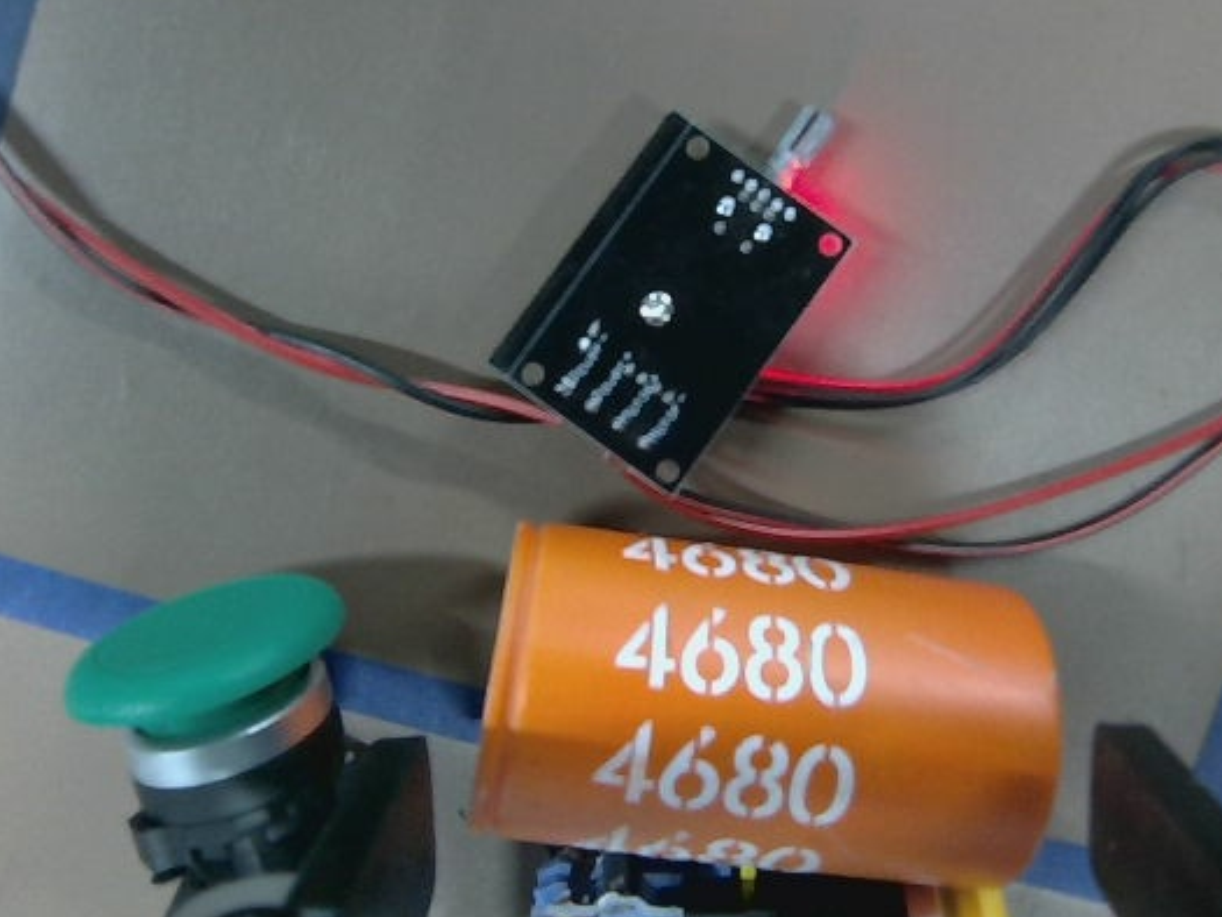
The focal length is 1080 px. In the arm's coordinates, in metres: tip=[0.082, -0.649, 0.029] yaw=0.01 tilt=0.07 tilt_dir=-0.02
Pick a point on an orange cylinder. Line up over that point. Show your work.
Orange cylinder: pixel (699, 701)
Spot straight below the gripper: (750, 755)
Error right in the image ≈ -0.009 m
Error up in the image ≈ 0.015 m
Image right, in the arm's axes = (cos(yaw), sin(yaw)) = (cos(0.01), sin(0.01)) = (1.000, 0.010)
Image up, in the arm's axes = (-sin(yaw), cos(yaw)) = (-0.010, 1.000)
Move = error right × image right + error up × image up = -0.009 × (1.000, 0.010) + 0.015 × (-0.010, 1.000) = (-0.009, 0.015) m
Goal = tip + move = (0.082, -0.649) + (-0.009, 0.015) = (0.073, -0.634) m
Length of the move = √((-0.009)² + 0.015²) = 0.017 m
Already lined up (within 0.02 m)? 0.017 < 0.02, so yes
